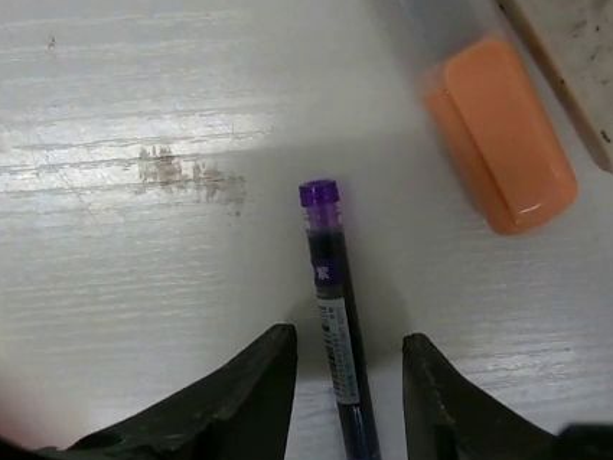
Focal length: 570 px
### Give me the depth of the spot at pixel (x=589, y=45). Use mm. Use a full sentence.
The spot at pixel (x=589, y=45) appears at a camera distance of 124 mm.

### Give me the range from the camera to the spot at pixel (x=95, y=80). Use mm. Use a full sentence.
Looking through the camera, the spot at pixel (x=95, y=80) is about 139 mm away.

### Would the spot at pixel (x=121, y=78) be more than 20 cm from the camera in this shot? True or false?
false

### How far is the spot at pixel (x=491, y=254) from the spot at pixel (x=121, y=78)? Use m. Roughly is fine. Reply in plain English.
Straight-line distance, the spot at pixel (x=491, y=254) to the spot at pixel (x=121, y=78): 0.10 m.

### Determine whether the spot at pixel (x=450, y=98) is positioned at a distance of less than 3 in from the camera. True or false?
false

